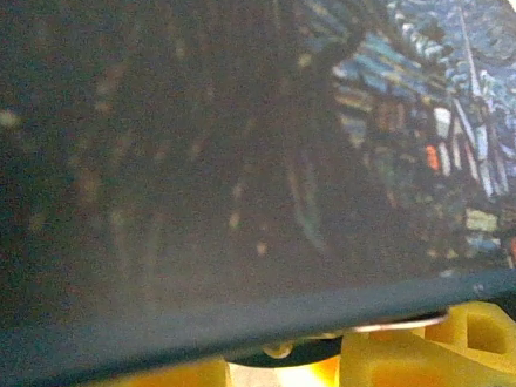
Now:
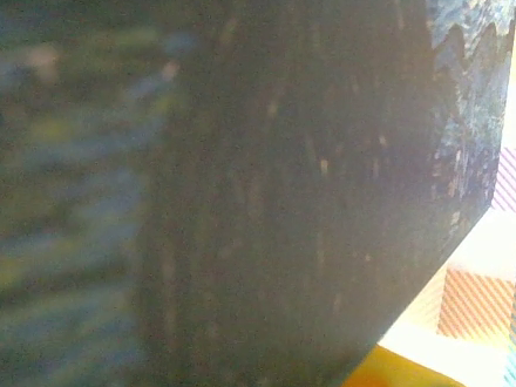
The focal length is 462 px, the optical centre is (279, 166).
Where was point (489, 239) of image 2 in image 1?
out of view
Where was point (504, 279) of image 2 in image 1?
out of view
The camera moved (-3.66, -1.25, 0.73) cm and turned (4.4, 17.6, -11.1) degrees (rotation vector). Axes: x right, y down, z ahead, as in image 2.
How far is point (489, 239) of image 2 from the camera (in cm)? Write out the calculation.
Match in image 1: out of view, so can't triangulate
Estimated depth ≈ 61.2 cm
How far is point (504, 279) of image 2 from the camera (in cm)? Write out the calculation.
Match in image 1: out of view, so can't triangulate
Estimated depth ≈ 59.5 cm
